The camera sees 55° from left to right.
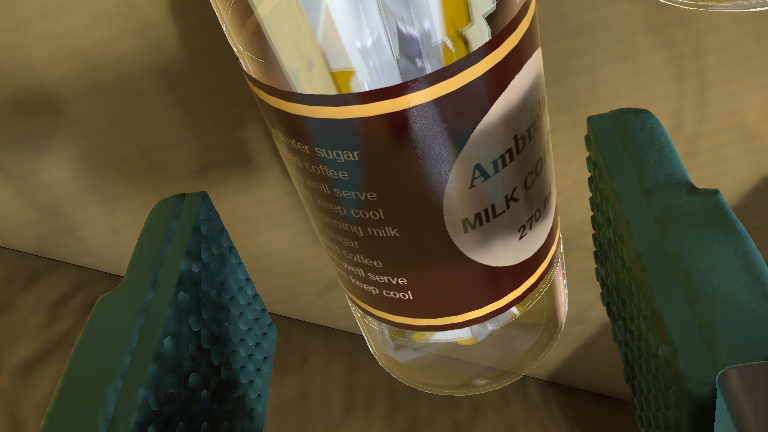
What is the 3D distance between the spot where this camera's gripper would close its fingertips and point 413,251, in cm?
0.5

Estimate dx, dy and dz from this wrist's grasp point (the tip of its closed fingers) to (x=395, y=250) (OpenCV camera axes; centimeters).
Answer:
(-0.3, 0.3, 0.5)

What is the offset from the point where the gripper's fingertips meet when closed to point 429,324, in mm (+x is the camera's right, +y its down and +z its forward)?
(4, 19, 21)

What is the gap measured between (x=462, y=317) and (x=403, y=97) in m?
0.057

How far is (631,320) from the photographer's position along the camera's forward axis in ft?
0.335

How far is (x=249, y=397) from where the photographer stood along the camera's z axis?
0.416ft

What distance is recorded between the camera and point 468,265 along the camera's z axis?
0.140m

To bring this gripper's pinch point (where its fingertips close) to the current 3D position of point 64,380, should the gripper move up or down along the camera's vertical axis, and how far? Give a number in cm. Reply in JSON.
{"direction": "down", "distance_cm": 1.8}

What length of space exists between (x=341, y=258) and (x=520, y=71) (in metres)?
0.052

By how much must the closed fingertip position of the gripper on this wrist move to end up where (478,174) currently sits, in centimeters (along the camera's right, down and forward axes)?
(1.1, -1.1, -0.6)

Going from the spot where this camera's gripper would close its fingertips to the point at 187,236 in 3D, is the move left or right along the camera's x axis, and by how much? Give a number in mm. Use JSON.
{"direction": "left", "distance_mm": 36}

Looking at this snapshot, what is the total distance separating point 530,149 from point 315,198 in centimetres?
4.0

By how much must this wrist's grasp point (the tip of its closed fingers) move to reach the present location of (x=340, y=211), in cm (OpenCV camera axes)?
(-1.3, -0.4, 0.2)

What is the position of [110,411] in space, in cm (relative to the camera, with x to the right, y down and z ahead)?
(-3.4, 2.4, 9.1)

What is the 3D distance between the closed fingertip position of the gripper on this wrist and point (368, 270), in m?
0.017

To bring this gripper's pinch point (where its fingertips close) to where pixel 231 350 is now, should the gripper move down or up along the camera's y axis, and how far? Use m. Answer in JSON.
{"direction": "down", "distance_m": 0.019}

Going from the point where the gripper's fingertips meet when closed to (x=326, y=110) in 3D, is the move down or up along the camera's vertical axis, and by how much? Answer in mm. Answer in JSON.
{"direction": "up", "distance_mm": 20}

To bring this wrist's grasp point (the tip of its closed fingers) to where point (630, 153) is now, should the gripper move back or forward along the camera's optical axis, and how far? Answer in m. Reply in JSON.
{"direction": "back", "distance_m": 0.027}

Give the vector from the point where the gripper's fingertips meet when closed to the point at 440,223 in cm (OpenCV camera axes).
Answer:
(0.5, -0.2, -0.1)

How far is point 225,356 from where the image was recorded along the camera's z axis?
0.393ft
